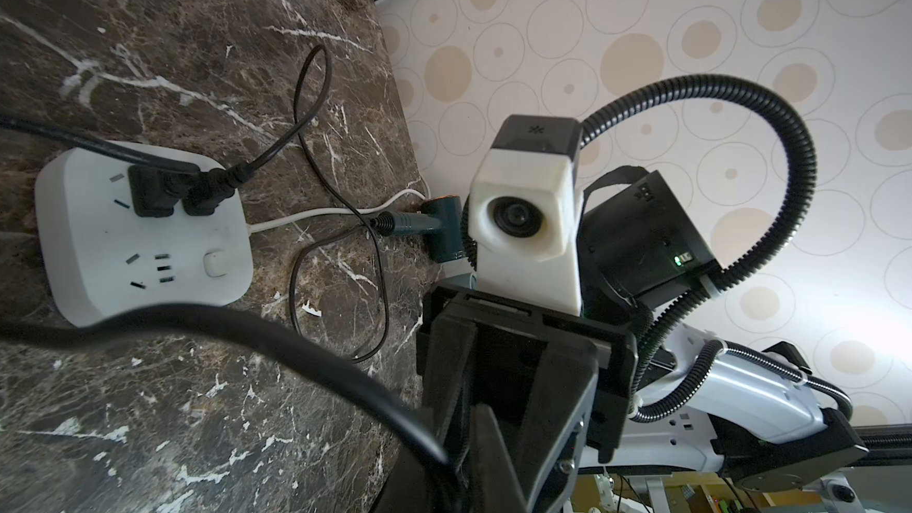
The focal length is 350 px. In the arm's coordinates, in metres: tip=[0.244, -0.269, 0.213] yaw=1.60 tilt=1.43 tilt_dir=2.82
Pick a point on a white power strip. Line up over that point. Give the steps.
White power strip: pixel (120, 262)
Spot straight below the gripper: (25, 475)
Error right in the image ≈ -0.028 m (measured in the arm's xy plane; from this camera angle, the point appears right of the landing spot)
Error up in the image ≈ 0.083 m
Image right, in the arm's axes = (cos(yaw), sin(yaw)) = (cos(1.60), sin(1.60)) = (-0.029, 1.000)
Image up, in the arm's axes = (-sin(yaw), cos(yaw)) = (-1.000, -0.029)
Move = error right · image right + error up · image up = -0.028 · (-0.029, 1.000) + 0.083 · (-1.000, -0.029) = (-0.082, -0.030) m
New position = tip + move = (0.244, -0.269) + (-0.082, -0.030) = (0.162, -0.299) m
Distance to move = √((-0.082)² + (-0.030)²) = 0.087 m
Already lined up (within 0.02 m)? 0.087 ≥ 0.02, so no
